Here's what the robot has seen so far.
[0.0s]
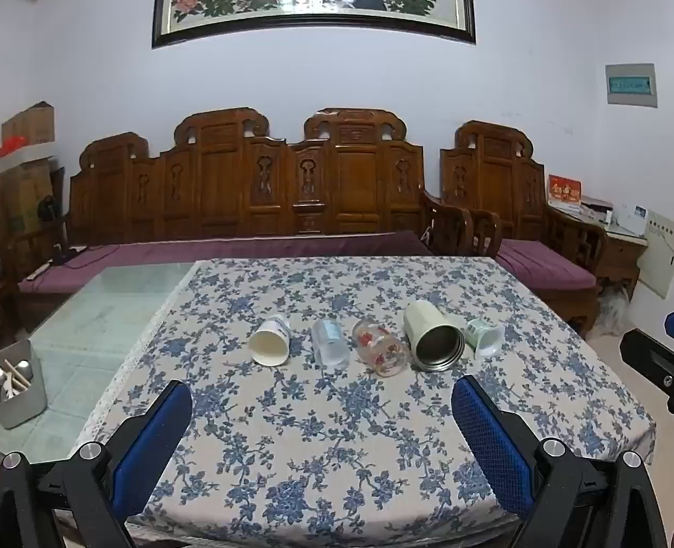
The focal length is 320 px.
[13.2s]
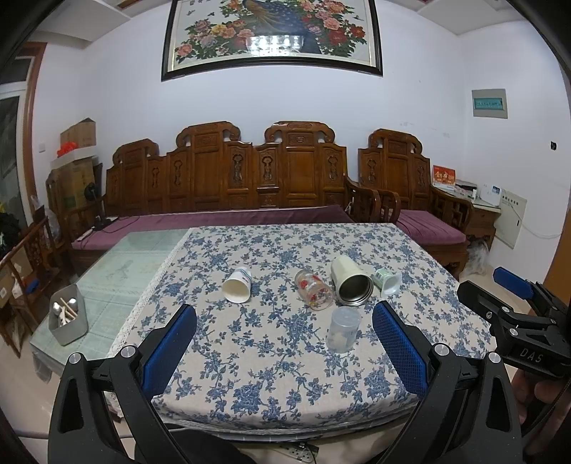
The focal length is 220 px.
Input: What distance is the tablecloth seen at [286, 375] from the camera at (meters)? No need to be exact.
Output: About 0.3 m.
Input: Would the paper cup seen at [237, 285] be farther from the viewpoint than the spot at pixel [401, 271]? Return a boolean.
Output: False
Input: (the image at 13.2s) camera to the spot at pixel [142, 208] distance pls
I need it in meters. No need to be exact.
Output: About 1.6 m.
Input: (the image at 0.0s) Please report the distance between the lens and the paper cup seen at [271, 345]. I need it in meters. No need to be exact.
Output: About 0.5 m.
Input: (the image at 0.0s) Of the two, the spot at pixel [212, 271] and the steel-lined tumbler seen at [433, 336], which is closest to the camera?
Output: The steel-lined tumbler seen at [433, 336].
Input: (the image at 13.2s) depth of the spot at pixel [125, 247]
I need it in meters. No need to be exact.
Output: About 0.8 m.
